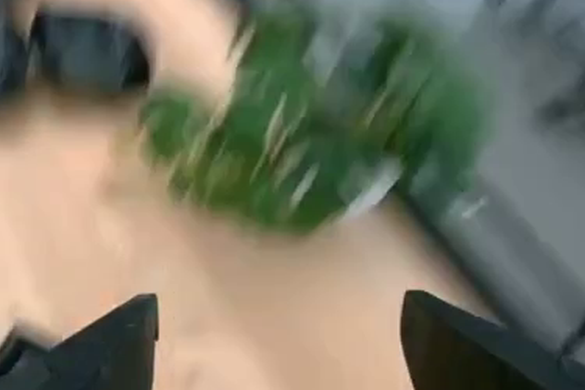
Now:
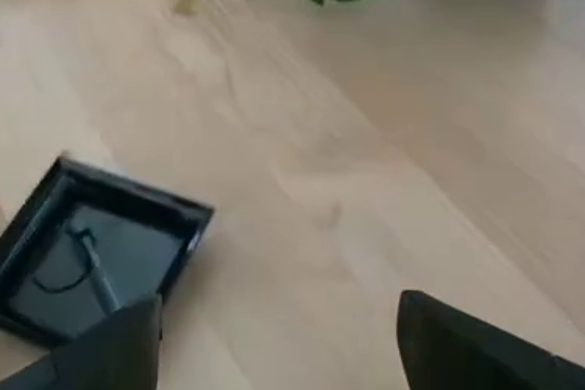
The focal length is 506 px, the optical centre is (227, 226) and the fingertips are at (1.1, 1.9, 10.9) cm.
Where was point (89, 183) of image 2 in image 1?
[39, 352]
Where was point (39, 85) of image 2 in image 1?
out of view
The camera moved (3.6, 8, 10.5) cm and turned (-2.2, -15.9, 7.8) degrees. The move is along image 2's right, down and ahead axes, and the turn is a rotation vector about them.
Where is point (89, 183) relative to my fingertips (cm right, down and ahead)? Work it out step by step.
In image 1: (39, 352)
Lens distortion: small
Corrected for the turn = (39, 352) rotated by (2.2, 15.9, -7.8) degrees = (204, 339)
Parallax in y = 339 − 183 = 156 px
Pixels from centre = 339 − 226 = 113 px
Depth = (focal length × move down − pixels from centre × move ahead) ÷ parallax = (506 × 8 − 113 × 10.5) ÷ 156 = (4048 − 1186.5) ÷ 156 = 2861.5 ÷ 156 = 18.3 cm
Right of the camera = (x − centre x) × depth ÷ focal length = (89 − 227) × 18.3 ÷ 506 = -5.0 cm
Down from the camera = (y − centre y) × depth ÷ focal length = (183 − 226) × 18.3 ÷ 506 = -1.6 cm
Offset = (right, down, depth) − fingertips = (-5.0, -1.6, 18.3) − (1.1, 1.9, 10.9) = (-6.1, -3.5, 7.4) cm
If I closed now, would that point be between the fingertips? no
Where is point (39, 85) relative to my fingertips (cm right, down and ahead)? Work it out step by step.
In image 1: out of view, so can't triangulate
Depth by eye ≈ 23.4 cm
Right of the camera = (x − centre x) × depth ÷ focal length = (39 − 227) × 23.4 ÷ 506 = -8.7 cm
Down from the camera = (y − centre y) × depth ÷ focal length = (85 − 226) × 23.4 ÷ 506 = -6.5 cm
Offset = (right, down, depth) − fingertips = (-8.7, -6.5, 23.4) − (1.1, 1.9, 10.9) = (-9.8, -8.4, 12.5) cm
If I closed now, would that point be between the fingertips? no
